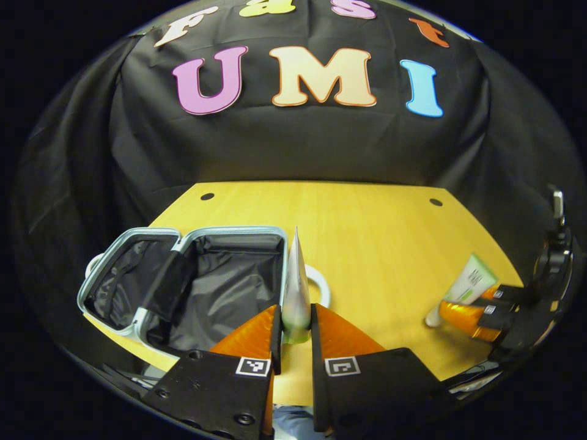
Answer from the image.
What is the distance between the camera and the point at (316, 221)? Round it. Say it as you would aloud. Fifty-three centimetres.
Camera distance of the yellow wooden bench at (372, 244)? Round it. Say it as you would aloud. Forty-three centimetres.
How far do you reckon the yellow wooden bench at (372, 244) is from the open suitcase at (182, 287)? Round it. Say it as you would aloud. Forty-two centimetres.
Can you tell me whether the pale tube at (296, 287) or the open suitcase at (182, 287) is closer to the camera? The pale tube.
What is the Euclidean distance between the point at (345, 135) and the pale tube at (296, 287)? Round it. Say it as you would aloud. Sixty-six centimetres.
